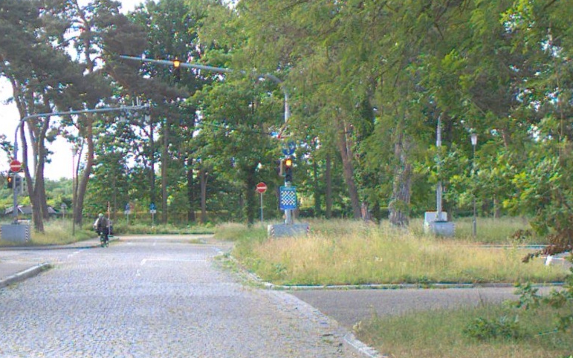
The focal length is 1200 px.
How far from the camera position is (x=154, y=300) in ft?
68.6

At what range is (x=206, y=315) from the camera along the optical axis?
18160 mm

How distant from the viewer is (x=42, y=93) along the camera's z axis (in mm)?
64248

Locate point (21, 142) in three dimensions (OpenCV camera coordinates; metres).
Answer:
(-15.31, -2.04, 68.46)

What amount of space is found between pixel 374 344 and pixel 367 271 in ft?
43.2

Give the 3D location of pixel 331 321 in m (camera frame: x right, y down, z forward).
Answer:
(0.69, 2.05, 18.26)

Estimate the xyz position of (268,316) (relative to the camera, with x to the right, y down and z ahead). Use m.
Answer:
(-0.28, 2.03, 18.61)

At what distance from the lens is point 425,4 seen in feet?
54.8

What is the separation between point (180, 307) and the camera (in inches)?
762

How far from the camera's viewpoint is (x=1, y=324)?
56.2ft

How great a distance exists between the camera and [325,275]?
1060 inches

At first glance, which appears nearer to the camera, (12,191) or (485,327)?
(485,327)

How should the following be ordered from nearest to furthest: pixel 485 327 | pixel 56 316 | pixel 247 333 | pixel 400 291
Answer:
1. pixel 485 327
2. pixel 247 333
3. pixel 56 316
4. pixel 400 291

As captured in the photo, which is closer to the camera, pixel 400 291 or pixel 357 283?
pixel 400 291

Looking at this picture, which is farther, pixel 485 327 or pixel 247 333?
pixel 247 333

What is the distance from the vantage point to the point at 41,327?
16.3 meters

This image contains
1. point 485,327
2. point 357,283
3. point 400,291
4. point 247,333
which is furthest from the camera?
point 357,283

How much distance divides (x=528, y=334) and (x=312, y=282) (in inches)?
559

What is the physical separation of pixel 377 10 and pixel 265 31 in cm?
233

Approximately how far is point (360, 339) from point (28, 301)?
8504 mm

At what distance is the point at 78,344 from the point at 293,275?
1366 centimetres

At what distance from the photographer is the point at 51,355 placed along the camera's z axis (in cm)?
1301

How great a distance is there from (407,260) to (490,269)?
6.13ft
